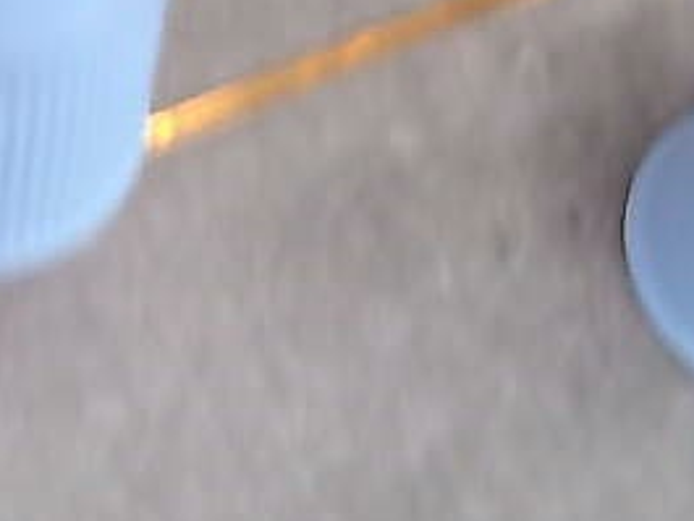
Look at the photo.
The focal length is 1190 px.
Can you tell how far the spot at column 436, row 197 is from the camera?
34.1 cm.

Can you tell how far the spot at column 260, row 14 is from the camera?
33.2 cm.

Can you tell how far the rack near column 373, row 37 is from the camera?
34.3 cm.

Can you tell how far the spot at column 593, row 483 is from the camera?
34.0 cm.

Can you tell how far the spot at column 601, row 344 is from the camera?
35.0 cm.

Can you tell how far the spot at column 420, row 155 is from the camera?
34.1 cm.

